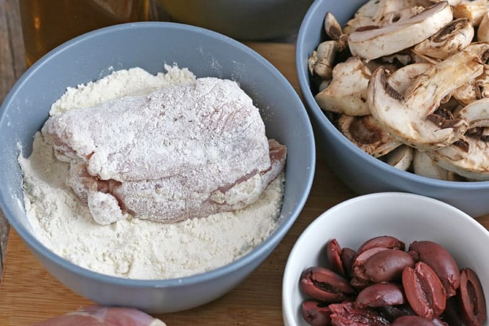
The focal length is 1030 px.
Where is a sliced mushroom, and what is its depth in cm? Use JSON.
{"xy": [422, 103], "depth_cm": 48.2}
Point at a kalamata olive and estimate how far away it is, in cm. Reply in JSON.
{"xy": [424, 291], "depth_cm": 45.2}
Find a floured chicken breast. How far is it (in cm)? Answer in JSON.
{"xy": [167, 153], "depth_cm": 47.5}
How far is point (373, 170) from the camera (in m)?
0.485
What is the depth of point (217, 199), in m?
0.477
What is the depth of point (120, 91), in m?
0.514
